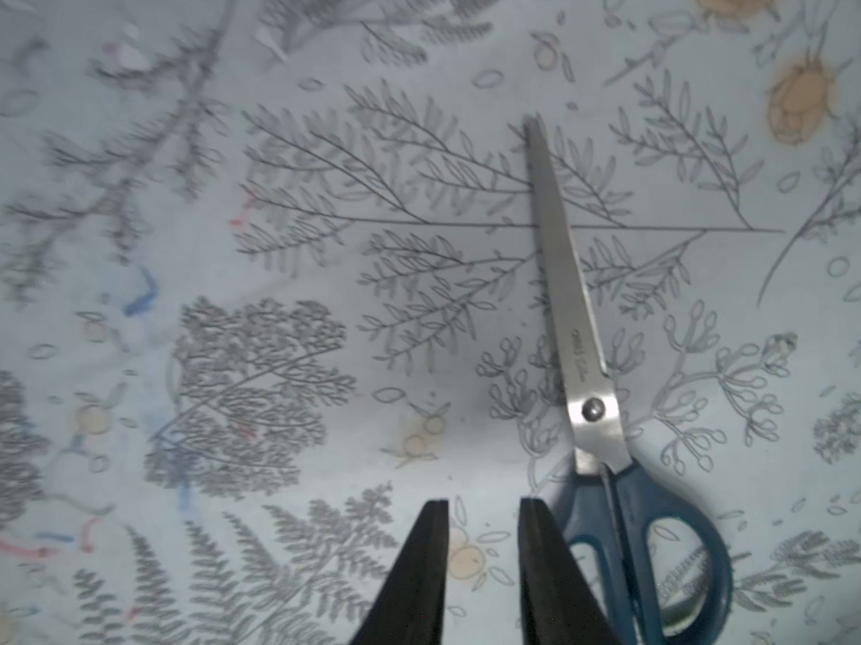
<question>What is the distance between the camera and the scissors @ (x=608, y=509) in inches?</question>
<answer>4.7 inches</answer>
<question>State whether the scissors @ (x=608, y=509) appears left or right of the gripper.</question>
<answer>Right</answer>
